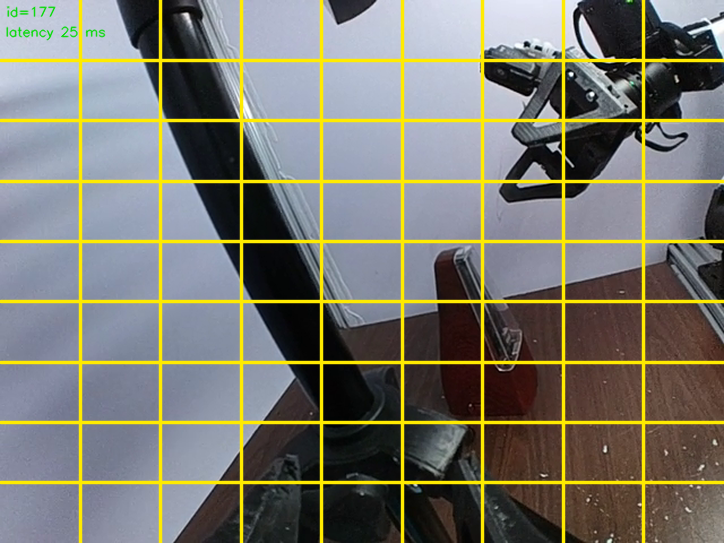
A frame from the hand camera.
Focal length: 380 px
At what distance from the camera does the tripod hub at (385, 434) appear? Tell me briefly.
About 10.8 centimetres.
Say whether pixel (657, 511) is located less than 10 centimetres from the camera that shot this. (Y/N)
N.
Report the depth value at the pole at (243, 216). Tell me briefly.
Approximately 9.1 centimetres.
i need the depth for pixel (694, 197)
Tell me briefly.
About 50.6 centimetres from the camera.
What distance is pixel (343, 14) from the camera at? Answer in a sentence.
I'd estimate 22.1 centimetres.
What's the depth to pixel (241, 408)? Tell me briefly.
Maybe 58.3 centimetres.
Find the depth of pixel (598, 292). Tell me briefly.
Approximately 55.2 centimetres.
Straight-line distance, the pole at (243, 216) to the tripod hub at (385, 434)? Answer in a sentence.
It's about 7.4 centimetres.
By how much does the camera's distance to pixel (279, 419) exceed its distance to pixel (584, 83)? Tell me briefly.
Estimated 38.6 centimetres.
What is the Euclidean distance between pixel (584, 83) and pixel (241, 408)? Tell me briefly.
About 62.6 centimetres, straight-line.
